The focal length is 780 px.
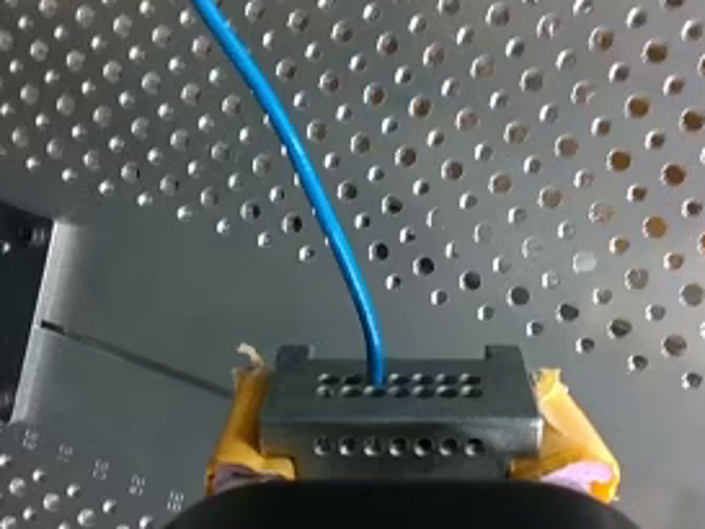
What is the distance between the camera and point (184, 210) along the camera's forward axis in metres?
0.350

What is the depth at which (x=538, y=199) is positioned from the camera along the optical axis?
0.300 meters

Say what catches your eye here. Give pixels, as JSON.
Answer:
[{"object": "blue cable", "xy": [280, 125]}]

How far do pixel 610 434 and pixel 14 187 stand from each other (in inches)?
11.29

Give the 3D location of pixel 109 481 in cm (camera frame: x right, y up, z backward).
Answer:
(-11.2, -10.1, -36.4)

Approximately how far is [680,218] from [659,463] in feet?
0.306

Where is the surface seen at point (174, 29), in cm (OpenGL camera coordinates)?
(-7.7, 10.1, -34.4)

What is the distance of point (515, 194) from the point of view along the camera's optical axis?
30.2 centimetres

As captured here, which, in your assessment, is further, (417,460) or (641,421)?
(641,421)

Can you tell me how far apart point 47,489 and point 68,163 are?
0.154 metres

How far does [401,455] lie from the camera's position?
113 millimetres

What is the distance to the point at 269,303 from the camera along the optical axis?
1.103ft

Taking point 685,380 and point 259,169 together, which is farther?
point 259,169

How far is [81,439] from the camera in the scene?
0.367 m

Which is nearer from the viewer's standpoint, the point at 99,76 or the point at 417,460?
the point at 417,460

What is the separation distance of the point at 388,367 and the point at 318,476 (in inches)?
0.79

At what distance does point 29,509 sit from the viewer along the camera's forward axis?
0.380 meters

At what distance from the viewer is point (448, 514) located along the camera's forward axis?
79mm
